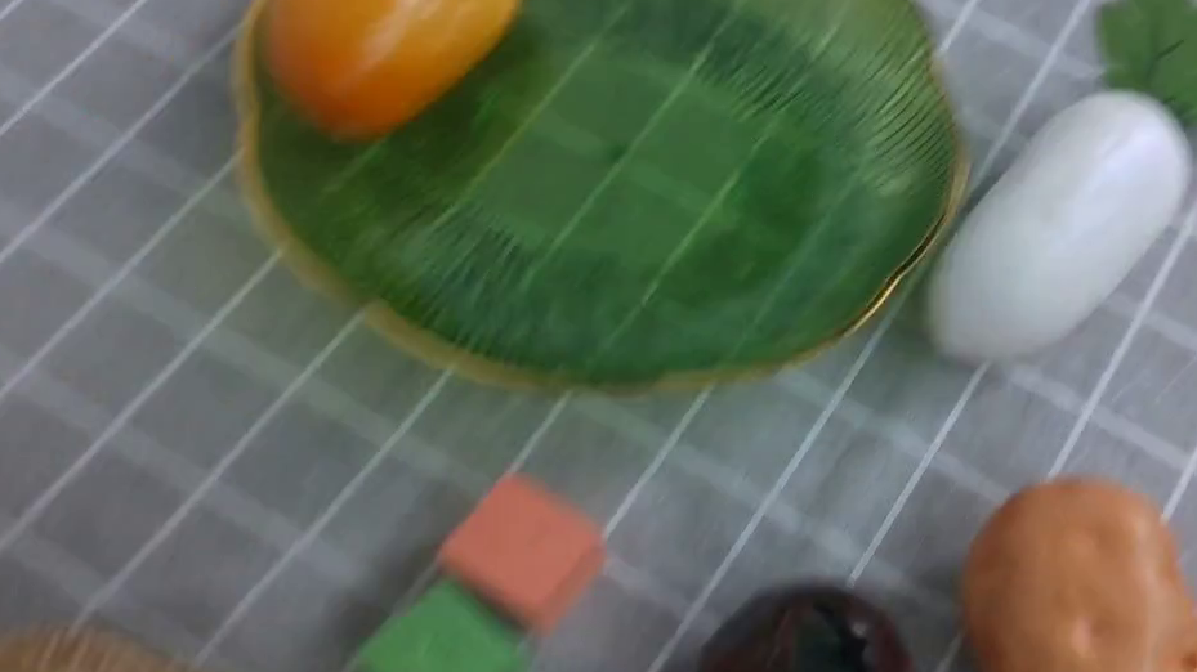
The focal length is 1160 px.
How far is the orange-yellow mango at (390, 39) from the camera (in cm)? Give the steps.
Physical size ≈ 8.3 cm
Edges: (263, 39), (499, 39)
Size in the image = 499 - 263 = 236 px
Distance = focal length * physical size / size in the image = 1160 * 8.3 / 236 = 40.8 cm
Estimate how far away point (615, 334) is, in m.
0.424
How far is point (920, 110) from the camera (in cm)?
44.3
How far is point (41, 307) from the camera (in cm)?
41.7
